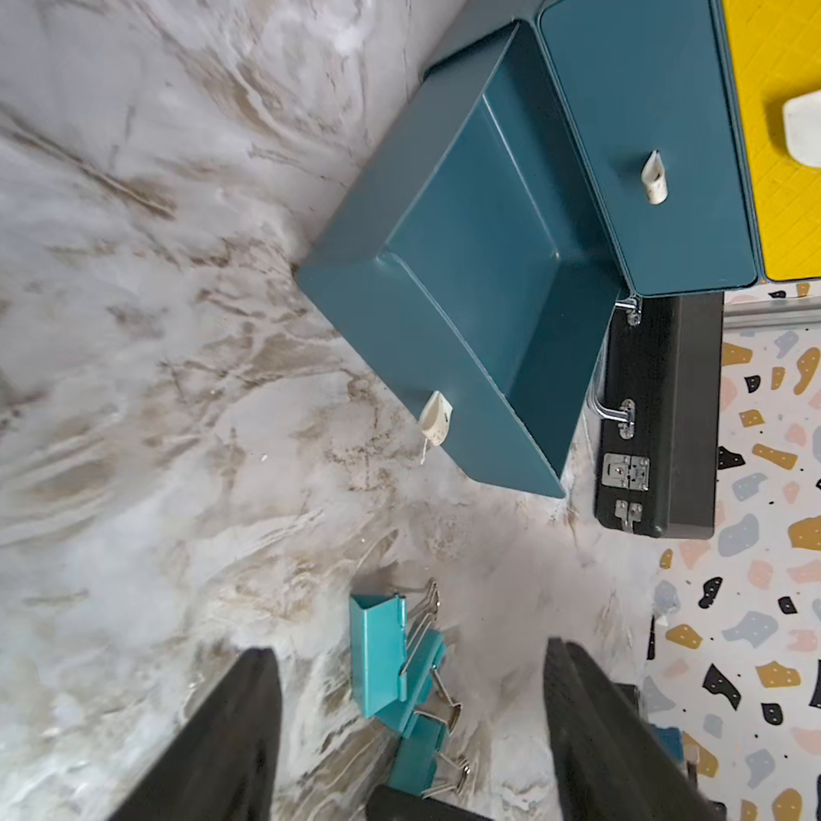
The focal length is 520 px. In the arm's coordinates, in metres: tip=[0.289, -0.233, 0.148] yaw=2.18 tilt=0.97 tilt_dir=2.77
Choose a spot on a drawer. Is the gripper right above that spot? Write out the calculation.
Drawer: pixel (631, 41)
Where the gripper would land: (115, 533)
Gap right in the picture ≈ 0.166 m
Gap up in the picture ≈ 0.193 m
Picture right, in the arm's axes = (cos(yaw), sin(yaw)) = (cos(2.18), sin(2.18)) = (-0.572, 0.820)
Picture up, in the arm's axes = (-sin(yaw), cos(yaw)) = (-0.820, -0.572)
Move = gap right · picture right + gap up · picture up = 0.166 · (-0.572, 0.820) + 0.193 · (-0.820, -0.572) = (-0.253, 0.026) m
Target = tip + move = (0.289, -0.233) + (-0.253, 0.026) = (0.036, -0.207) m
Distance to move = √((-0.253)² + 0.026²) = 0.254 m
Lined up (within 0.02 m)? 0.254 ≥ 0.02, so no
